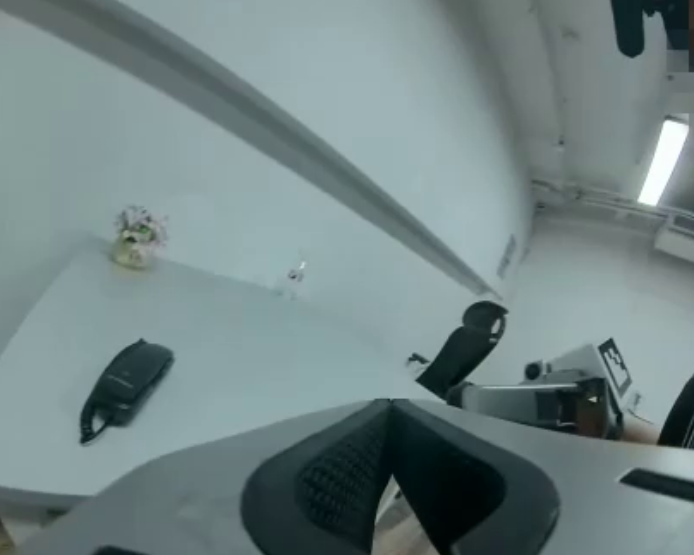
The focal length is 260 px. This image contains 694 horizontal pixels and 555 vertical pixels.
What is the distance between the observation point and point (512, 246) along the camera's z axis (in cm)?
292.5

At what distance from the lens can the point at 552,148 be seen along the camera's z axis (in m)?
2.06

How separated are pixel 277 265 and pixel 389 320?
106.1 centimetres

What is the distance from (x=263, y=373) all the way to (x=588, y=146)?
340.2 cm

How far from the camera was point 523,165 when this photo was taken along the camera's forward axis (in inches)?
96.04

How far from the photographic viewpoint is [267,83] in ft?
2.74

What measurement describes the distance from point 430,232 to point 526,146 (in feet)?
6.13

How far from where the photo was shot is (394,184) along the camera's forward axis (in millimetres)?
1383

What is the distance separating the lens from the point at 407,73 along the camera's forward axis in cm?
117.2

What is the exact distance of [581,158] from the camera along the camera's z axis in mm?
2065

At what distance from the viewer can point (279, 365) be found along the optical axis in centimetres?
63.3

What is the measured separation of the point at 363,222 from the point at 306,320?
0.74 m

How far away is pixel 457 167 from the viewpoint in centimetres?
170.2

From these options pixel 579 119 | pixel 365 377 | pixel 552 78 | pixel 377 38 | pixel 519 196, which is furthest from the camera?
pixel 519 196

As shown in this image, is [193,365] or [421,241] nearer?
[193,365]

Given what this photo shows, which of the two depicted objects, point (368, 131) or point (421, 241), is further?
point (421, 241)

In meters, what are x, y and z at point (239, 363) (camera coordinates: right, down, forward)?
(-0.242, 0.191, 0.557)

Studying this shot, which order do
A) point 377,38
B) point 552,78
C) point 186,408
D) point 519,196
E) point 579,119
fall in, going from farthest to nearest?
point 519,196, point 579,119, point 552,78, point 377,38, point 186,408

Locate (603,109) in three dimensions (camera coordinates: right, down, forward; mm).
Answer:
(2247, -1541, 1392)

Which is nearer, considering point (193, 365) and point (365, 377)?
point (193, 365)

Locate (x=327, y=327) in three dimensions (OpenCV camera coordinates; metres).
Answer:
(-0.088, 0.217, 1.126)

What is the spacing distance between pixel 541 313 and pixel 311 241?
10.877 feet

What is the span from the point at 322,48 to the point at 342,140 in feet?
1.35
